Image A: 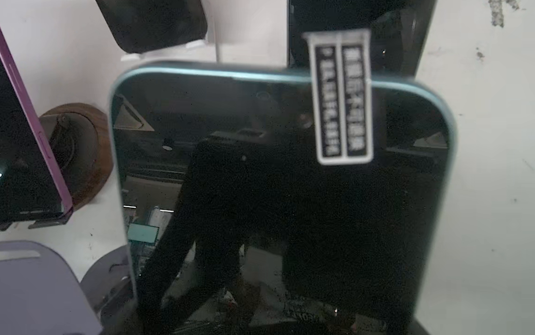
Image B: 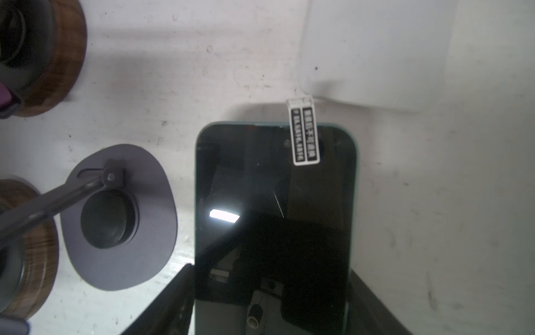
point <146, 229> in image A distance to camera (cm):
8
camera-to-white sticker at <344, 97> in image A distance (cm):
6
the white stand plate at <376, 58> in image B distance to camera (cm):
9
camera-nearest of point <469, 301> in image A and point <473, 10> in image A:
point <469, 301> in image A
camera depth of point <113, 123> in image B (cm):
12
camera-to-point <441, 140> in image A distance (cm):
6
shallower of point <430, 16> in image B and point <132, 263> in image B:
point <430, 16> in image B
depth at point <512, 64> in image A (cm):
24
